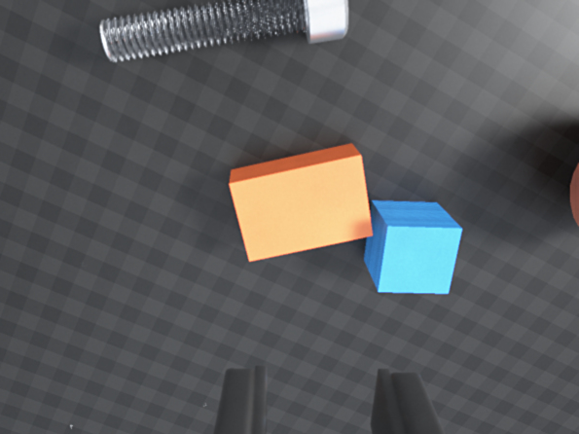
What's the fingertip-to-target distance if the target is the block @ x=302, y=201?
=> It measures 4.5 in.
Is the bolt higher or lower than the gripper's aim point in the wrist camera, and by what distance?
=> Go 2.6 in up.
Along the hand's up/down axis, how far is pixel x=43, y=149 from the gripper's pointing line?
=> Jog 0.5 in up.
